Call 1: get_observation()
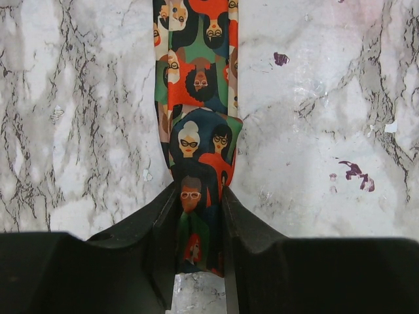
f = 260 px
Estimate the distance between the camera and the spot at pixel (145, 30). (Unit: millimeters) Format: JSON {"result_mm": 156}
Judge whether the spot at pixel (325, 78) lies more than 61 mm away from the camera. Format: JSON {"result": true}
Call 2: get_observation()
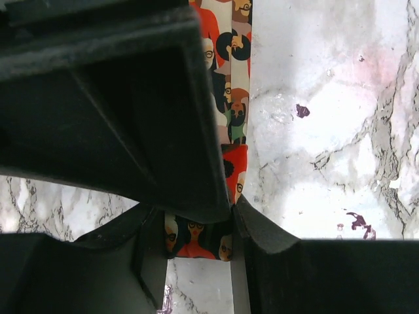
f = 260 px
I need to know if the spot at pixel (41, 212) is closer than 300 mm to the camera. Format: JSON {"result": true}
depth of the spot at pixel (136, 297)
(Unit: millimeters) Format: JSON {"result_mm": 77}
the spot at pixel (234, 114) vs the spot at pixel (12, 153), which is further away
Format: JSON {"result": "spot at pixel (234, 114)"}
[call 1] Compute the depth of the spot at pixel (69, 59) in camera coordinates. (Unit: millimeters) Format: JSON {"result_mm": 158}
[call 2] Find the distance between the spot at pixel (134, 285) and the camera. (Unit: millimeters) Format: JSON {"result_mm": 74}
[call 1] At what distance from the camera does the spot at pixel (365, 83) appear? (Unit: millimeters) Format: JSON {"result_mm": 150}
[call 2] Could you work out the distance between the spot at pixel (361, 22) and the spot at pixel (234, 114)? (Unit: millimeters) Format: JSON {"result_mm": 107}
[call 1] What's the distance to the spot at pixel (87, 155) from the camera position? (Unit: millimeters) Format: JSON {"result_mm": 157}
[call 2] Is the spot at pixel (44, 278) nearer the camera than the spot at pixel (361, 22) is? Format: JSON {"result": true}
